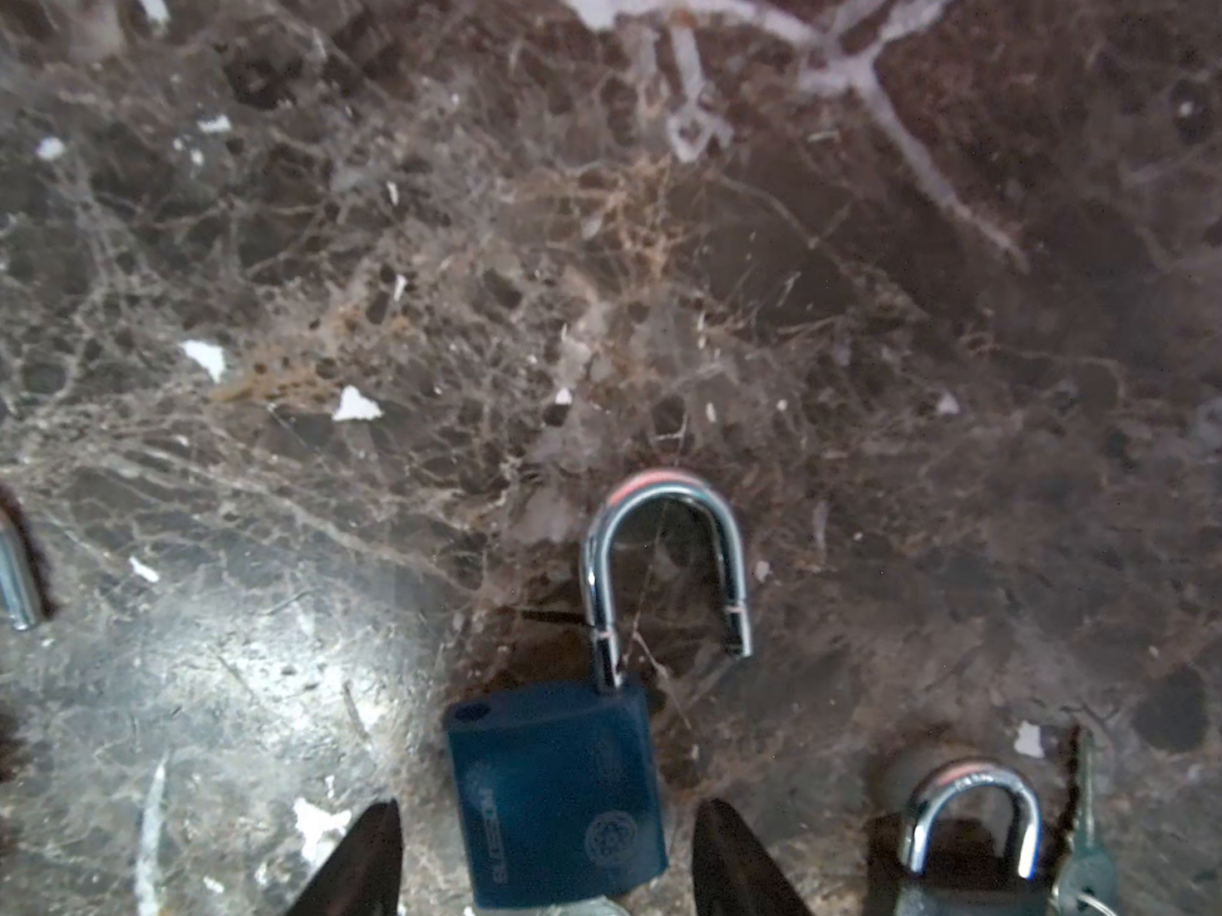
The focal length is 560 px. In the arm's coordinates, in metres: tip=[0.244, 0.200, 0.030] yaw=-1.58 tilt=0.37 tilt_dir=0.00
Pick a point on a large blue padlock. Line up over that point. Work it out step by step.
Large blue padlock: at (552, 749)
Where the gripper would land: (536, 813)
Offset right in the picture ≈ 0.003 m
Offset up in the picture ≈ 0.011 m
Picture right, in the arm's axes = (cos(yaw), sin(yaw)) = (cos(-1.58), sin(-1.58)) = (-0.009, -1.000)
Picture up, in the arm's axes = (-sin(yaw), cos(yaw)) = (1.000, -0.009)
Move = offset right × picture right + offset up × picture up = 0.003 × (-0.009, -1.000) + 0.011 × (1.000, -0.009) = (0.011, -0.003) m
New position = tip + move = (0.244, 0.200) + (0.011, -0.003) = (0.255, 0.197) m
Length of the move = √(0.011² + (-0.003)²) = 0.011 m
Lined up to begin with (within 0.02 m)? 0.011 < 0.02, so yes
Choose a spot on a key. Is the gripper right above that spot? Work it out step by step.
Key: at (1084, 874)
Where the gripper would land: (536, 813)
Offset right in the picture ≈ 0.116 m
Offset up in the picture ≈ -0.024 m
Picture right, in the arm's axes = (cos(yaw), sin(yaw)) = (cos(-1.58), sin(-1.58)) = (-0.009, -1.000)
Picture up, in the arm's axes = (-sin(yaw), cos(yaw)) = (1.000, -0.009)
Move = offset right × picture right + offset up × picture up = 0.116 × (-0.009, -1.000) + (-0.024) × (1.000, -0.009) = (-0.025, -0.116) m
New position = tip + move = (0.244, 0.200) + (-0.025, -0.116) = (0.219, 0.084) m
Length of the move = √((-0.025)² + (-0.116)²) = 0.119 m
Lined up (within 0.02 m)? 0.119 ≥ 0.02, so no
